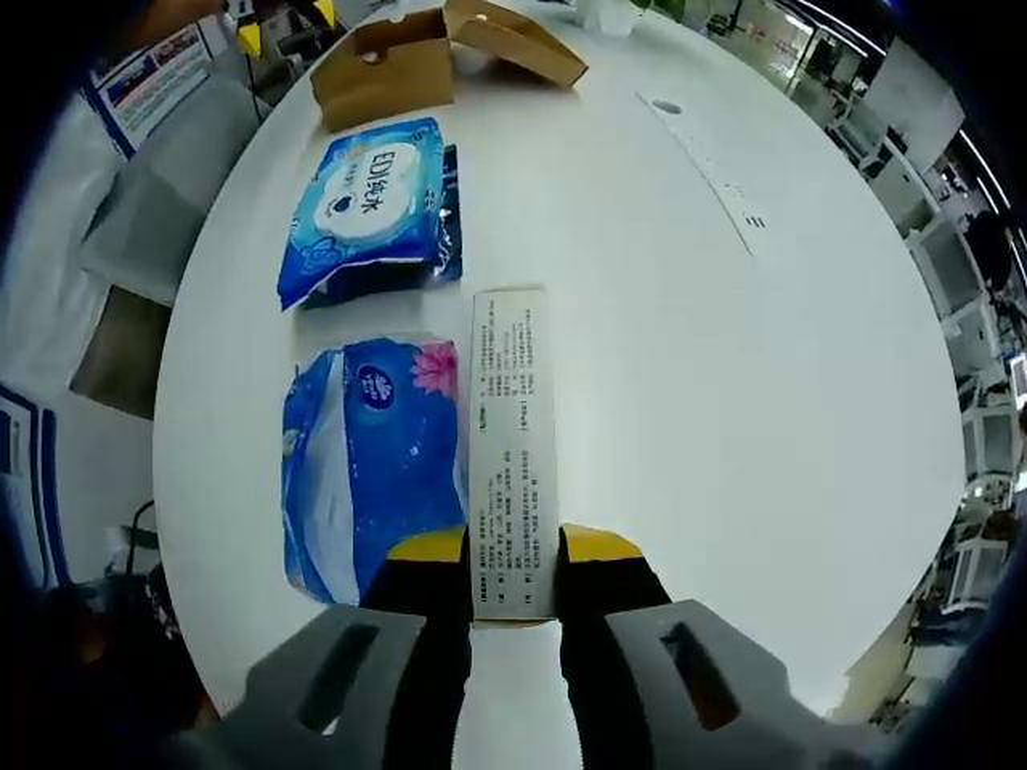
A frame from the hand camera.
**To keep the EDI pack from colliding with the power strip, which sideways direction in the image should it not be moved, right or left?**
Right.

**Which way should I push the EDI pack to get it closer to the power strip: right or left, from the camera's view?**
Right.

